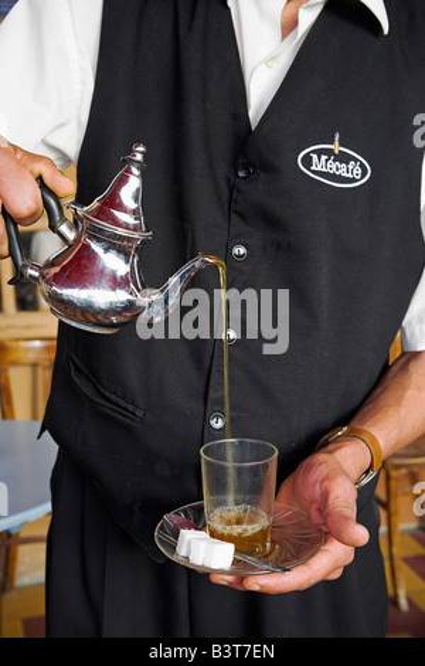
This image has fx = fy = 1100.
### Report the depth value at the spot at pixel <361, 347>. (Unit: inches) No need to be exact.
About 43 inches from the camera.

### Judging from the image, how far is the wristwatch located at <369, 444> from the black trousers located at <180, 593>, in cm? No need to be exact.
My estimate is 25 centimeters.

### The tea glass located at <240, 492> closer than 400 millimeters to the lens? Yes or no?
No.

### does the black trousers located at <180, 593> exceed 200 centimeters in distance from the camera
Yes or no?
No.

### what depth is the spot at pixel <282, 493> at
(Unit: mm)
The camera is 1061 millimeters from the spot at pixel <282, 493>.

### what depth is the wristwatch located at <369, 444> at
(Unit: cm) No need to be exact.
The depth is 107 centimeters.

